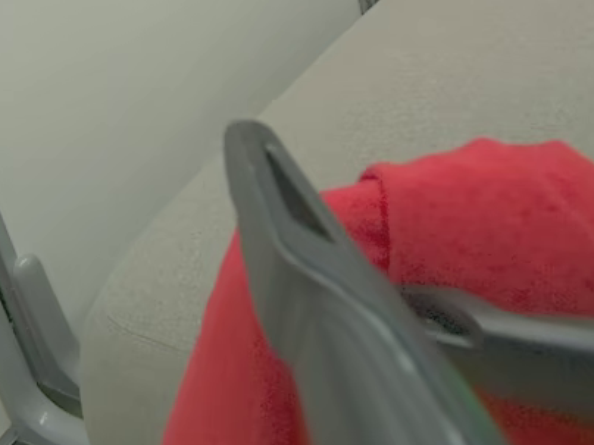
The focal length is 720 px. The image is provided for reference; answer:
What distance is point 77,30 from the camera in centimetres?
83.8

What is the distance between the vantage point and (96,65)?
879mm

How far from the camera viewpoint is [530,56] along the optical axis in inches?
26.04

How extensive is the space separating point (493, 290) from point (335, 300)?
6.4 cm

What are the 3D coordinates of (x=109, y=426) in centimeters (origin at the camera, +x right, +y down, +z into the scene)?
(-13.5, 14.9, 53.6)

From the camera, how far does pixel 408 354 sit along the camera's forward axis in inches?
2.93

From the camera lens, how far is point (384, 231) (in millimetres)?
139

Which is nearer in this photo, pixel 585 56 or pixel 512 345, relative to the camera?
pixel 512 345

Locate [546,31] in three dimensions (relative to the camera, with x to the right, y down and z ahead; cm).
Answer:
(22.2, -17.4, 69.6)

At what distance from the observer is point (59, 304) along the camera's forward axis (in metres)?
0.86

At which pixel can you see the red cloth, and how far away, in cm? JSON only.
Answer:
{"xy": [488, 213], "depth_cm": 13.7}

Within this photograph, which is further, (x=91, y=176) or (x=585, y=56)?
(x=91, y=176)

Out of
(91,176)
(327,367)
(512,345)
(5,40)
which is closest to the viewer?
(327,367)

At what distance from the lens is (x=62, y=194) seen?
2.798ft

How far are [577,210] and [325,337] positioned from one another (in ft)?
0.25

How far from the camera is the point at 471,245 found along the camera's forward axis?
13.7 cm

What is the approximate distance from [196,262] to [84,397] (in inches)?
5.41

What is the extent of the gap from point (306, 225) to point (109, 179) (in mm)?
874
